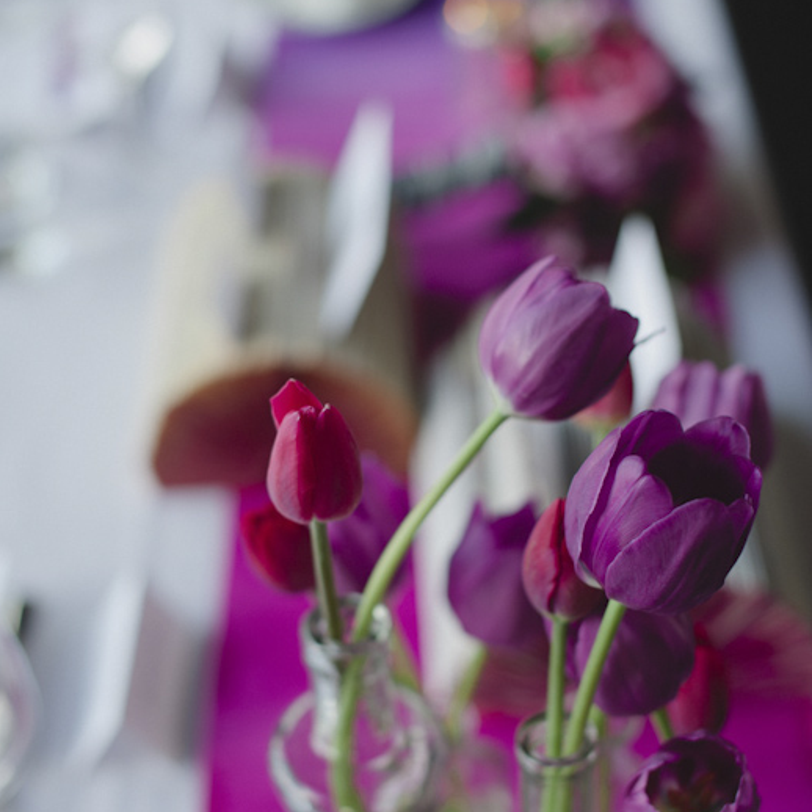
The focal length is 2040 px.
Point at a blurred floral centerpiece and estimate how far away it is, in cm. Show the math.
Pixel: (565, 148)
Edge pixels: (461, 301), (640, 25)
Size in the image = sqrt((640 - 461)^2 + (301 - 25)^2) = 329 px
Actual size ≈ 18.9 cm
Depth = focal length * actual size / size in the image = 2040 * 18.9 / 329 = 117.2 cm
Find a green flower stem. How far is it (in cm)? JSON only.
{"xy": [344, 740], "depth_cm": 67.9}
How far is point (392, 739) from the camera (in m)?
0.707
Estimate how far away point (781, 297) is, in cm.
115.5
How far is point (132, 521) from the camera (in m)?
1.053
